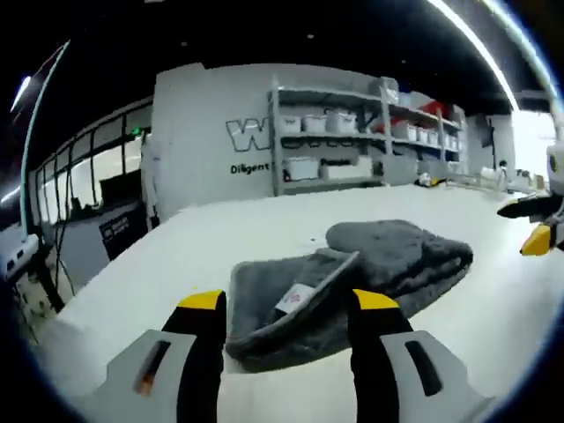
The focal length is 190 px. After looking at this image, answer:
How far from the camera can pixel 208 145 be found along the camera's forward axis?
2278mm

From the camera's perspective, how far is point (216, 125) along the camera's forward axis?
7.376 feet

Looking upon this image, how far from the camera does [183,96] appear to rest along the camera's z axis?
77.44 inches

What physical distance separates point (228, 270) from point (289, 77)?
9.700 feet

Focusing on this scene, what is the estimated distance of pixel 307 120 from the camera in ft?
6.71

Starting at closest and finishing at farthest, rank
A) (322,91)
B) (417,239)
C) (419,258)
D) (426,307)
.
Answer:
(426,307) < (419,258) < (417,239) < (322,91)

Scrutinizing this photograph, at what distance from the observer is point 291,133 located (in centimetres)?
199.3

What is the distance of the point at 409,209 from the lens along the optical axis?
51.8 centimetres

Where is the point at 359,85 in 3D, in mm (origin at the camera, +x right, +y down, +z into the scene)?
(1293, -2195, 2539)

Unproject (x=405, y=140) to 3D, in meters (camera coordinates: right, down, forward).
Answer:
(1.802, -1.057, 2.250)

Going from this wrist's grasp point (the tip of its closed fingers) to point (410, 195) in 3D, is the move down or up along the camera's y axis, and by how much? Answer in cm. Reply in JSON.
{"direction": "up", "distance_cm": 12.4}

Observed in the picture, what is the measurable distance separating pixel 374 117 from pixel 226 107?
2.41 m

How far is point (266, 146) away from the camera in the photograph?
2484 mm

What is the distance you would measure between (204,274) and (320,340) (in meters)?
0.21

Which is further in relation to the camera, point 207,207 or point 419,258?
point 207,207

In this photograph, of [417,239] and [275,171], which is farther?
[275,171]

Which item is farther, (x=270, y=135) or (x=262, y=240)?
(x=270, y=135)

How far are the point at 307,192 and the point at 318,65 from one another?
84.19 inches

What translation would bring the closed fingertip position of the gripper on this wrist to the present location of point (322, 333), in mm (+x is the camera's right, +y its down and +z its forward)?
(34, 55, 9)

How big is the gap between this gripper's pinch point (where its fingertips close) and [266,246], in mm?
241

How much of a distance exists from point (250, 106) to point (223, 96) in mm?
429

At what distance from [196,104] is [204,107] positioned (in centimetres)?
12.5

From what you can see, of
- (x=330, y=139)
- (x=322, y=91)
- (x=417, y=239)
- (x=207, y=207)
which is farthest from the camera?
(x=330, y=139)

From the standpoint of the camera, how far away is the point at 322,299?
0.467ft

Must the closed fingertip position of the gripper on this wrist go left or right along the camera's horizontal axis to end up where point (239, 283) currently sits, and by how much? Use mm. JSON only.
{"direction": "left", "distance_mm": 52}

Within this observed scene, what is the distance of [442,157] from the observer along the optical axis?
240.9 cm

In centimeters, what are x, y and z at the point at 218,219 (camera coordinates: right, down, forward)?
(-22.4, 3.0, 60.0)
